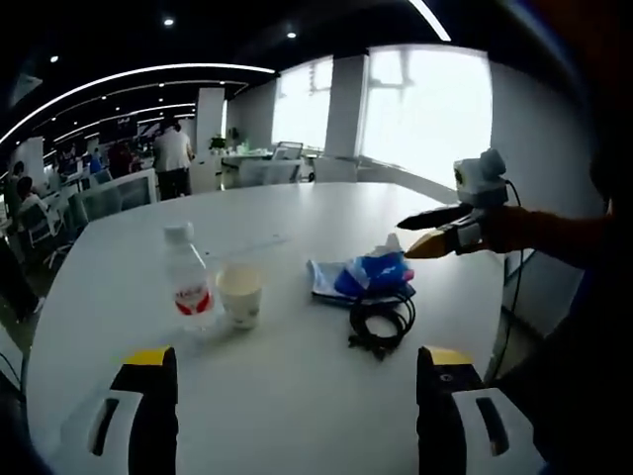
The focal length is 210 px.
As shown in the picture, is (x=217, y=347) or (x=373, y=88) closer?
(x=217, y=347)

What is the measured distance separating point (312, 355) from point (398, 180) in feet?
8.46

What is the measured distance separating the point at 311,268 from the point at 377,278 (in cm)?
14.7

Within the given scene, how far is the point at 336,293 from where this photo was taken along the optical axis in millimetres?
386

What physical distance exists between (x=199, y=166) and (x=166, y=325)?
9.443 ft

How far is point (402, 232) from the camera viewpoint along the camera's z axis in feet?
2.20

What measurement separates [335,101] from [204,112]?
3253 millimetres

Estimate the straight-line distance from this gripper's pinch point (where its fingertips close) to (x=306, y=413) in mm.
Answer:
174

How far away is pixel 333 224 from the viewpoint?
0.67m

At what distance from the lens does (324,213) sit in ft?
2.45

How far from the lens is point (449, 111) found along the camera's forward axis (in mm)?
1463

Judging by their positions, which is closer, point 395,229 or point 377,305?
point 377,305

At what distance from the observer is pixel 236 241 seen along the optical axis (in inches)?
21.25

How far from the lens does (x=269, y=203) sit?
0.81 metres

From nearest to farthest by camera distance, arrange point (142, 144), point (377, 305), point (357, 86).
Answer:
1. point (377, 305)
2. point (357, 86)
3. point (142, 144)

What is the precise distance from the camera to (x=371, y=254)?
417mm

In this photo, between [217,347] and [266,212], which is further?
[266,212]

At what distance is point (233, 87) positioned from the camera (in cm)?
400.7

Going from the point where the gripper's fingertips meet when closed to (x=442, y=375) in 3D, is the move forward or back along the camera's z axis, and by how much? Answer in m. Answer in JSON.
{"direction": "back", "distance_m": 0.058}

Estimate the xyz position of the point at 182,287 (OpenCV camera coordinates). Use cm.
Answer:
(-15.5, 4.4, 22.4)

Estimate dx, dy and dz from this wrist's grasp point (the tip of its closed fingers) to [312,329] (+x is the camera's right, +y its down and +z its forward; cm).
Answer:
(0.9, 7.6, 20.2)

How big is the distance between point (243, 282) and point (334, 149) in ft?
10.49

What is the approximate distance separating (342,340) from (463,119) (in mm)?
2390

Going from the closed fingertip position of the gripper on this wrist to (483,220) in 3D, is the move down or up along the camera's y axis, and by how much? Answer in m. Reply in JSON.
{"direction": "up", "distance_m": 0.085}

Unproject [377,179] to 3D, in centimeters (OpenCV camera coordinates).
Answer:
(93.3, -96.3, 260.4)

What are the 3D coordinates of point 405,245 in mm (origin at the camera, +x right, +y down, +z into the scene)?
(295, -17, 591)

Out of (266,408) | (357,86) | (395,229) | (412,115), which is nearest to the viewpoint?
(266,408)
